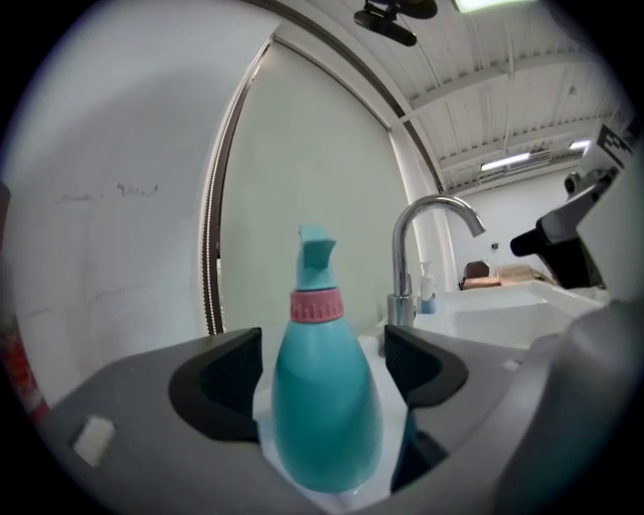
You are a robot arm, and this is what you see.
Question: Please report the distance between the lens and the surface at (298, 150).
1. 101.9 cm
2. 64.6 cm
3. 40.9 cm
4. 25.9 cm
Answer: 3.

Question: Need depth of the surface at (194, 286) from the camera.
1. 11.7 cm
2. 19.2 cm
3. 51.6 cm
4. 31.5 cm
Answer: 2.

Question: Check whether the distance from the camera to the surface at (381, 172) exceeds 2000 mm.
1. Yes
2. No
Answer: 2.

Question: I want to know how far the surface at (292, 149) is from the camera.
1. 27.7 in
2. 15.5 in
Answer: 2.

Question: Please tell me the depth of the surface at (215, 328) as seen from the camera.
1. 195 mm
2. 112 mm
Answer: 1.

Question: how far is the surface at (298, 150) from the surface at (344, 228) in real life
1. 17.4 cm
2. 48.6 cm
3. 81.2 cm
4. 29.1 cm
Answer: 4.

